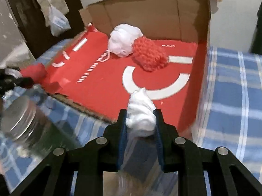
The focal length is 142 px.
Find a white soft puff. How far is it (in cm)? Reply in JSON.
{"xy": [140, 112], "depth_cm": 10.7}
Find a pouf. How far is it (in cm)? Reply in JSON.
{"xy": [123, 40], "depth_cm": 32.3}
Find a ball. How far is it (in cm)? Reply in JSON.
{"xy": [149, 55], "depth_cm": 27.0}
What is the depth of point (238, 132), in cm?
15.5
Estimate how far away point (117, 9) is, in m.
0.361
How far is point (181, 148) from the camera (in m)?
0.070
